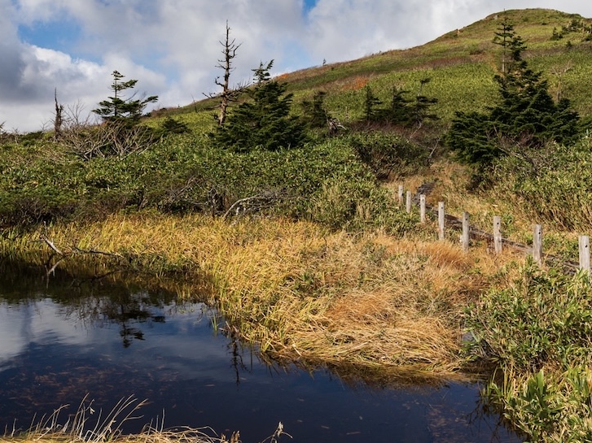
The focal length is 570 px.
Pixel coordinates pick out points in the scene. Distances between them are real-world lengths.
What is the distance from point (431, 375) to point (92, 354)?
5.55 metres

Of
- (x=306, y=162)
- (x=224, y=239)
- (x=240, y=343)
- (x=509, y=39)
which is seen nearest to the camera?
(x=240, y=343)

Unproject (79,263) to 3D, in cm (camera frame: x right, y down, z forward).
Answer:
(-646, 126, 1650)

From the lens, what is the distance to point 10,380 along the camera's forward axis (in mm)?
8269

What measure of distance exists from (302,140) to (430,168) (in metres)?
8.57

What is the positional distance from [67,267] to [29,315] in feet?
14.9

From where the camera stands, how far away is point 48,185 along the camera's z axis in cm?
1908

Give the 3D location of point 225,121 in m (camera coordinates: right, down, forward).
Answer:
(-4.59, -6.43, 36.45)

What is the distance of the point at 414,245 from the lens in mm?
14011

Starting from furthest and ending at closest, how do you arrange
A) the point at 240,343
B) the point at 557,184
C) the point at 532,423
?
the point at 557,184 > the point at 240,343 > the point at 532,423

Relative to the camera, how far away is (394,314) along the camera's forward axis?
9746mm

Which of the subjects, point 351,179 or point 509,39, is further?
point 509,39

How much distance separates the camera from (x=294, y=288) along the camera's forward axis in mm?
10851

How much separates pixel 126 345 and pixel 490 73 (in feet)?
187

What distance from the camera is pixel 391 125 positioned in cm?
4283

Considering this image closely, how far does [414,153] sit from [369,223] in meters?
20.4

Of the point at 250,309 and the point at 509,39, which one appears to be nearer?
the point at 250,309

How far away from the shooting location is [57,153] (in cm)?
2495

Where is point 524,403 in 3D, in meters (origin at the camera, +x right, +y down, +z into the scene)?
(2.46, 1.97, 6.29)

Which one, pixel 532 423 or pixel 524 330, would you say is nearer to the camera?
pixel 532 423

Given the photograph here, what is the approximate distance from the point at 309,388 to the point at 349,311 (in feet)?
6.66

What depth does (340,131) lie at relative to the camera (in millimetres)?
38215

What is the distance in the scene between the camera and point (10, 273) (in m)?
15.6
